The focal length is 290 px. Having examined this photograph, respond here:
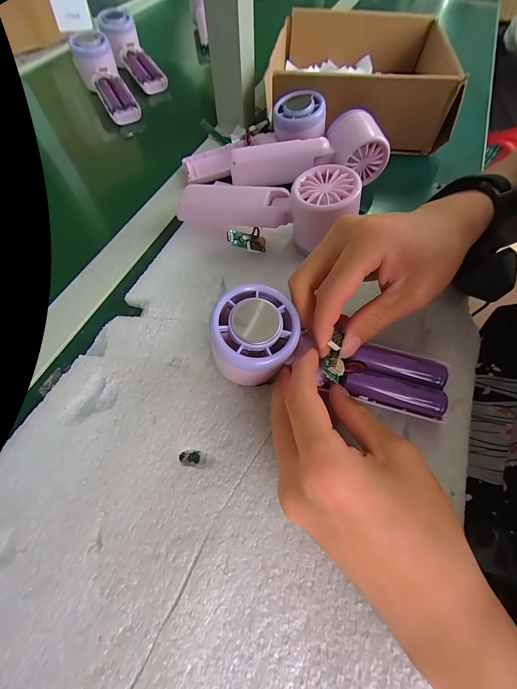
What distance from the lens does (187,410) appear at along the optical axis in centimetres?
20.3

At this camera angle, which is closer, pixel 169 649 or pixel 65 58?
pixel 169 649

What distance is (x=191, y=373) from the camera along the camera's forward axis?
217mm

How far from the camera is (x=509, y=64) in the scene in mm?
838

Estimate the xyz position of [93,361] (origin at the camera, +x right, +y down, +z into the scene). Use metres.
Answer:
(-0.127, 0.013, 0.220)

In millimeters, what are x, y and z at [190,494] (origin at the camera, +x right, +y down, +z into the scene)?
(-42, 93, 178)

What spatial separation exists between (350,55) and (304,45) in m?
0.076

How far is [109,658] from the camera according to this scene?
0.464 ft

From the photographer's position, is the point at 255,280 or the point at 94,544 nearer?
the point at 94,544

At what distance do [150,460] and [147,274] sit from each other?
0.159 meters

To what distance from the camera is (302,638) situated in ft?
0.484

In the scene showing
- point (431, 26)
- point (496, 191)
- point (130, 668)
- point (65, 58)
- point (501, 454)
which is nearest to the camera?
point (130, 668)

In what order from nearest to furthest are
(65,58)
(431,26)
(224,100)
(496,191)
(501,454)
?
(496,191), (501,454), (224,100), (431,26), (65,58)

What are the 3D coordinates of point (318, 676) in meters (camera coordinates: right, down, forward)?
(0.030, 0.164, 0.141)

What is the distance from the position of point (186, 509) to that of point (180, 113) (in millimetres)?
575

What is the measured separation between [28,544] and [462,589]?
0.718 ft

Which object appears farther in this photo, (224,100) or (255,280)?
(224,100)

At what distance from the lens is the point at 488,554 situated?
16.1 centimetres

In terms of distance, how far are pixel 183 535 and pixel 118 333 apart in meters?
0.151

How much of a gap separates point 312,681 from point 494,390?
28.5cm

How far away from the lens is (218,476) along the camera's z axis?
18.3 cm

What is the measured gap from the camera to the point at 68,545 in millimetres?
164

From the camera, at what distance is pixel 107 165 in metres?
0.706
